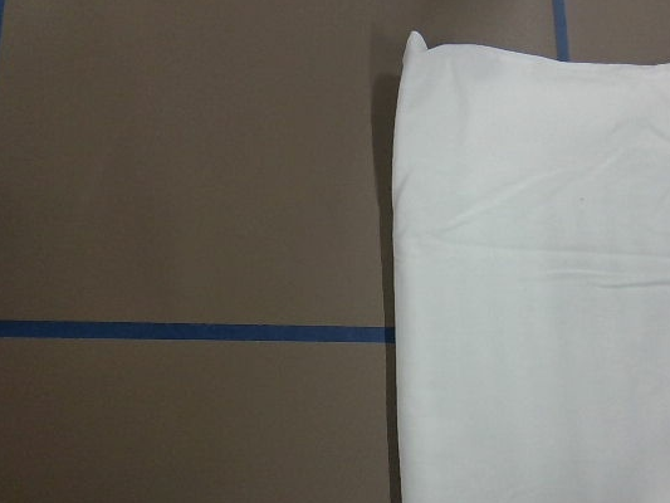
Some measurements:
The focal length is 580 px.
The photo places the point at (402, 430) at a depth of 35.9 centimeters.
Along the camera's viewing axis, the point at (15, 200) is 35.7 centimeters out.
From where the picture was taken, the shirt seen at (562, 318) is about 39.3 centimeters away.
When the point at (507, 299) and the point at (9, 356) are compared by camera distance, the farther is the point at (507, 299).
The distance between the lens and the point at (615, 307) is 40.1 centimeters.
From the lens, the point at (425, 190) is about 40.0 centimeters away.
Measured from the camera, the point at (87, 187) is 36.6 centimeters away.
